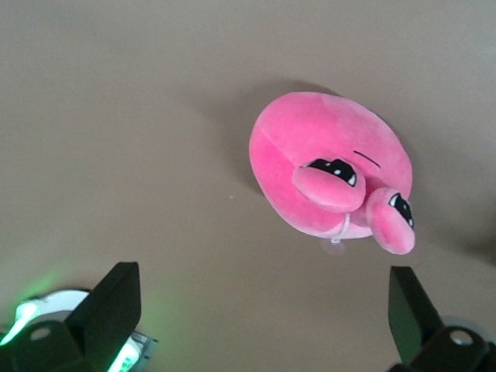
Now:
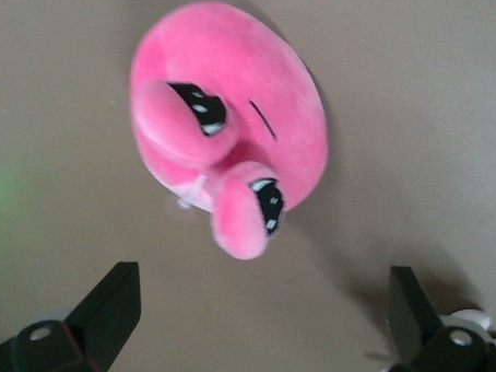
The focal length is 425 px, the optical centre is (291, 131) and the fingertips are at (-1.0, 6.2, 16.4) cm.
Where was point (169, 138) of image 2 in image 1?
[336, 199]
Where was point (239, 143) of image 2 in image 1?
[366, 181]
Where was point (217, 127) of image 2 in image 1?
[354, 178]
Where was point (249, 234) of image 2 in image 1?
[405, 234]
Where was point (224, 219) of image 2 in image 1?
[384, 233]
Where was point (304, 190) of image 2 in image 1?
[408, 192]
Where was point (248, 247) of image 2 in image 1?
[407, 243]
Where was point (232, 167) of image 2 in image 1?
[369, 199]
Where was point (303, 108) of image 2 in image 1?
[383, 137]
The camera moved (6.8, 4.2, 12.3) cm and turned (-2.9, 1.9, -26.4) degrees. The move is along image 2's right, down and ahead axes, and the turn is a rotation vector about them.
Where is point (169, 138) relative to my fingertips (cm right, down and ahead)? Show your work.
Match in image 1: (336, 199)
Lens distortion: small
Corrected for the turn = (336, 199) rotated by (2.9, -1.9, 26.4) degrees = (292, 187)
Parallax in x = 292 − 169 = 123 px
Pixels from centre = 292 − 291 = 1 px
Depth = (focal length × move right − pixels from centre × move ahead) / parallax = (425 × 6.8 − 1 × 12.3) / 123 = (2890 − 12.3) / 123 = 2877.7 / 123 = 23.4 cm
Right of the camera = (x − centre x) × depth / focal length = (169 − 291) × 23.4 / 425 = -6.7 cm
Down from the camera = (y − centre y) × depth / focal length = (138 − 131) × 23.4 / 425 = 0.4 cm
Offset = (right, down, depth) − fingertips = (-6.7, 0.4, 23.4) − (-1.0, 6.2, 16.4) = (-5.7, -5.8, 7.0) cm
Would the fingertips close on that exact spot? no
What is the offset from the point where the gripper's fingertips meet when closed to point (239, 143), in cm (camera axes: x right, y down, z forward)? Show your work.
Match in image 1: (366, 181)
Lens distortion: small
Corrected for the turn = (366, 181) rotated by (2.9, -1.9, 26.4) degrees = (327, 184)
Parallax in x = 327 − 239 = 88 px
Pixels from centre = 327 − 291 = 36 px
Depth = (focal length × move right − pixels from centre × move ahead) / parallax = (425 × 6.8 − 36 × 12.3) / 88 = (2890 − 442.8) / 88 = 2447.2 / 88 = 27.8 cm
Right of the camera = (x − centre x) × depth / focal length = (239 − 291) × 27.8 / 425 = -3.4 cm
Down from the camera = (y − centre y) × depth / focal length = (143 − 131) × 27.8 / 425 = 0.8 cm
Offset = (right, down, depth) − fingertips = (-3.4, 0.8, 27.8) − (-1.0, 6.2, 16.4) = (-2.4, -5.4, 11.4) cm
Would the fingertips close on that exact spot? no
